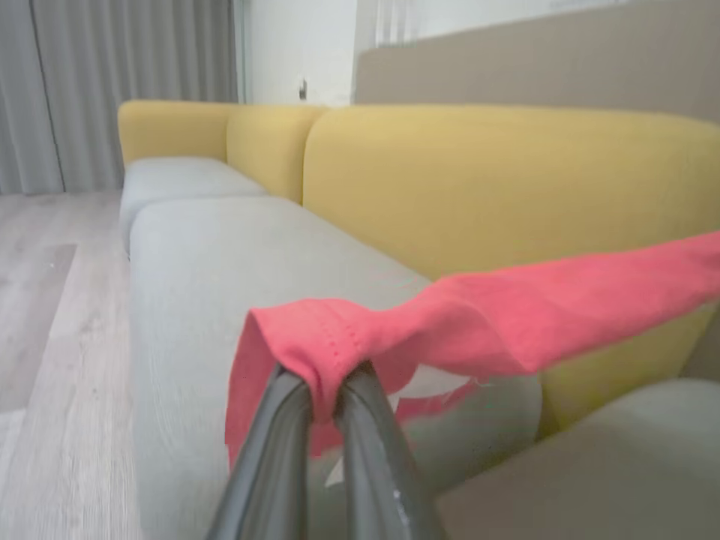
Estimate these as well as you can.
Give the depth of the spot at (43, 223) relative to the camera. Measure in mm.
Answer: 1924
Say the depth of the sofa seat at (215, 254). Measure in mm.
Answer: 751
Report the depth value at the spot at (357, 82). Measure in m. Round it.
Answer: 1.57
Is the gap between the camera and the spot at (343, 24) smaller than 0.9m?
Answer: Nope
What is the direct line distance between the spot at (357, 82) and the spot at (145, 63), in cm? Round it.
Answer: 213
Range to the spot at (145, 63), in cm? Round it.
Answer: 268
